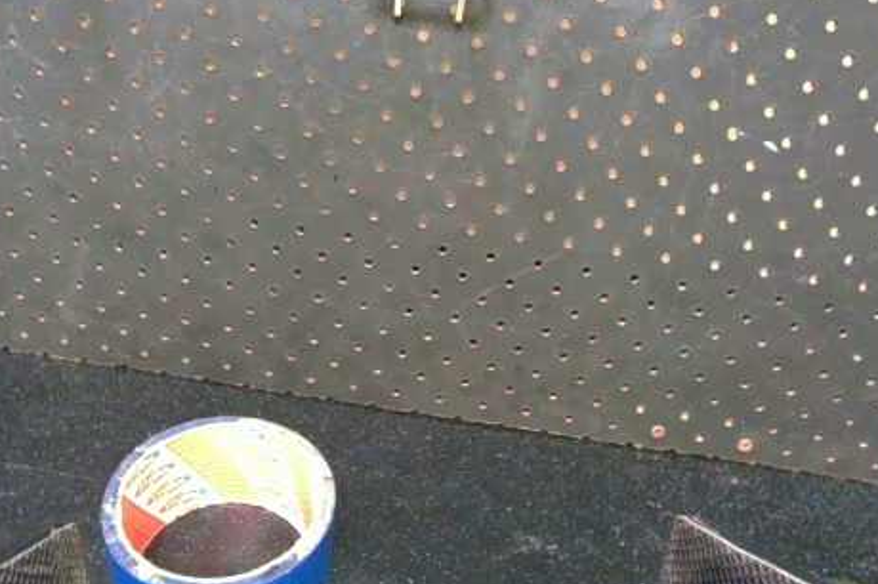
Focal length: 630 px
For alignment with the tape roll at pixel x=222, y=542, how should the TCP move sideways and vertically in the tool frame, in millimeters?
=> left by 72, then down by 141
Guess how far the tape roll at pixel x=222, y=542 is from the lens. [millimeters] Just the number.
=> 281
